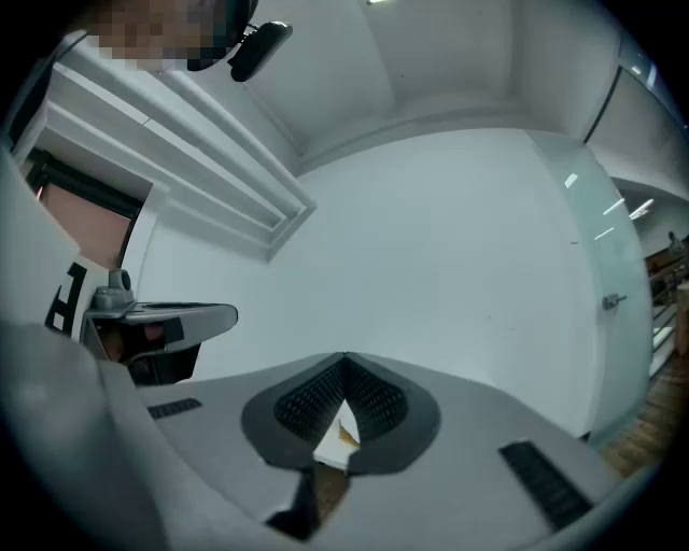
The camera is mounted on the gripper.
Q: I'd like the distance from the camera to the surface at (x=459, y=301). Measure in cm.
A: The surface at (x=459, y=301) sits about 64.8 cm away.
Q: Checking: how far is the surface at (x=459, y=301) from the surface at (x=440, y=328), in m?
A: Close to 0.149 m.
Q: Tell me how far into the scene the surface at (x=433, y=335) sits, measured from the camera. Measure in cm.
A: Approximately 66.9 cm.
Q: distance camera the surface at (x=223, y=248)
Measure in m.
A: The depth is 0.853 m.
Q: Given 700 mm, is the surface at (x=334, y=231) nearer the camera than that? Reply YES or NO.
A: NO
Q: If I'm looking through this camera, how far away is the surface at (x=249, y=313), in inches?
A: Roughly 36.3 in from the viewpoint.
